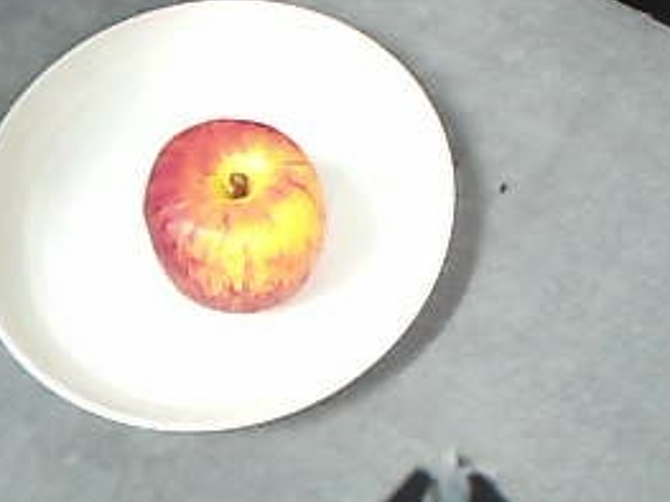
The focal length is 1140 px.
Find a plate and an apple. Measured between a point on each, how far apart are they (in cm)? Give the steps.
Plate: at (77, 299), depth ≈ 47.6 cm
Apple: at (230, 192), depth ≈ 43.7 cm
Difference in the image plane ≈ 8.2 cm
Depth difference = 47.6 - 43.7 = 3.9 cm
Total distance = sqrt(difference in the image plane^2 + depth difference^2) = sqrt(8.2^2 + 3.9^2) = 9.1 cm
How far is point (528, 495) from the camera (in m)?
0.451
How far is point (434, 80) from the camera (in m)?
0.528
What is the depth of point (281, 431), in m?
0.463
